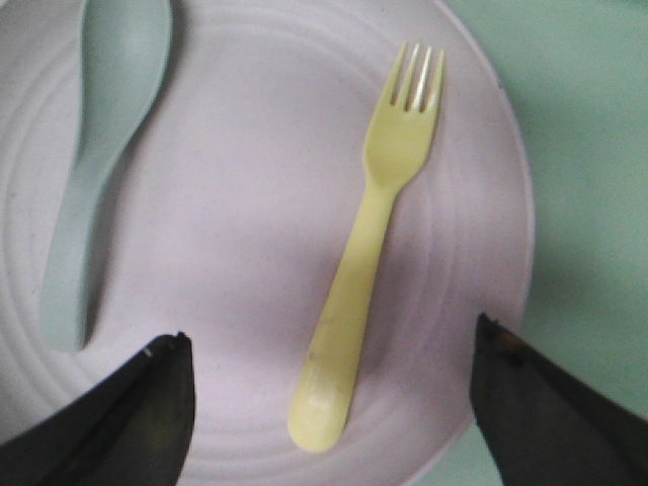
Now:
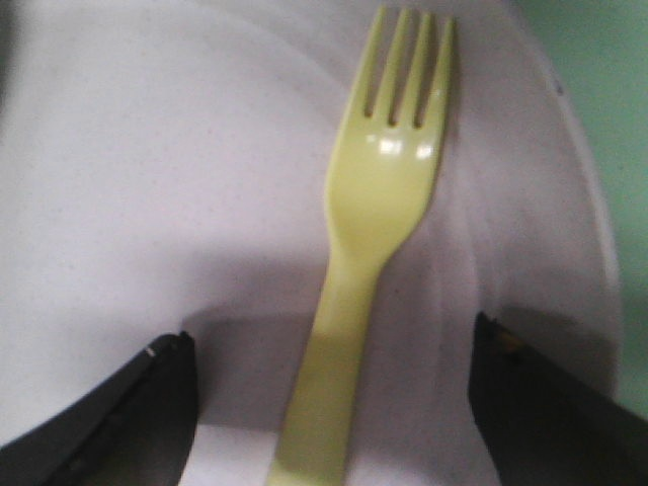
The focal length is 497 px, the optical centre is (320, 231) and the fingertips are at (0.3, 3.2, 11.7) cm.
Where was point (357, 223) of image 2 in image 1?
[383, 164]
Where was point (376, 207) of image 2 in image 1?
[395, 156]
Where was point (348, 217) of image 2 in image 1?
[378, 161]
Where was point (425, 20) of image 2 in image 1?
[429, 51]
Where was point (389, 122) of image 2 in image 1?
[404, 109]
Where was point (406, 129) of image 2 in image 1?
[415, 113]
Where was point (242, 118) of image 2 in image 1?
[315, 103]
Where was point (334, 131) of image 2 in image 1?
[371, 113]
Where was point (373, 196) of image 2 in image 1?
[394, 150]
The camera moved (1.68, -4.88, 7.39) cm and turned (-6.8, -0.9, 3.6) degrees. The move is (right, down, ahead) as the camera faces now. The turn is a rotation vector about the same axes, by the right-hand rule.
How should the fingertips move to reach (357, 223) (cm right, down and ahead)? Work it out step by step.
In image 1: (383, 164)
Lens distortion: small
Corrected for the turn = (383, 164) rotated by (6.8, 0.9, -3.6) degrees = (386, 98)
Shift in y = 98 - 223 = -125 px
Pixels from centre = 98 - 231 = -133 px
Depth = (focal length × move down - pixels from centre × move ahead) / shift = (497 × (-4.88) - (-133) × 7.39) / (-125) = (-2425.36 - (-982.87)) / (-125) = -1442.49 / (-125) = 11.5 cm
Right of the camera = (x - centre x) × depth / focal length = (357 - 320) × 11.5 / 497 = 0.9 cm
Down from the camera = (y - centre y) × depth / focal length = (223 - 231) × 11.5 / 497 = -0.2 cm
From the fingertips = (right, down, depth) - fingertips = (0.9, -0.2, 11.5) - (0.3, 3.2, 11.7) = (0.6, -3.4, -0.2) cm
Between the fingers? no
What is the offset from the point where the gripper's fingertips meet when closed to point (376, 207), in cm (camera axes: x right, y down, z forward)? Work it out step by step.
In image 1: (395, 156)
Lens distortion: small
Corrected for the turn = (395, 156) rotated by (6.8, 0.9, -3.6) degrees = (398, 89)
Shift in y = 89 - 207 = -118 px
Pixels from centre = 89 - 231 = -142 px
Depth = (focal length × move down - pixels from centre × move ahead) / shift = (497 × (-4.88) - (-142) × 7.39) / (-118) = (-2425.36 - (-1049.38)) / (-118) = -1375.98 / (-118) = 11.7 cm
Right of the camera = (x - centre x) × depth / focal length = (376 - 320) × 11.7 / 497 = 1.3 cm
Down from the camera = (y - centre y) × depth / focal length = (207 - 231) × 11.7 / 497 = -0.6 cm
From the fingertips = (right, down, depth) - fingertips = (1.3, -0.6, 11.7) - (0.3, 3.2, 11.7) = (1.0, -3.8, 0.0) cm
Between the fingers? no
